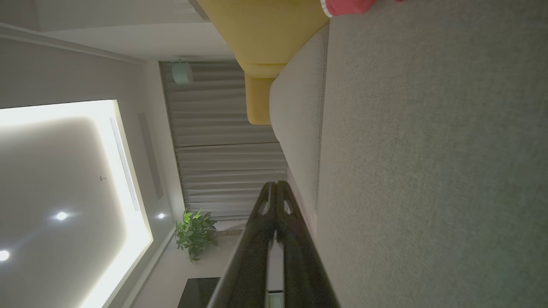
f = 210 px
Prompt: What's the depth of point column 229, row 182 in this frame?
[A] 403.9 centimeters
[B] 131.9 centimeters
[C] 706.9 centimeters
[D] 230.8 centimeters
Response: [A]

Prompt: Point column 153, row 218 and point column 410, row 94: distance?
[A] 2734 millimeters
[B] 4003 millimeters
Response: [B]

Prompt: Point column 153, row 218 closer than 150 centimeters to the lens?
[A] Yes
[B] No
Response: [B]

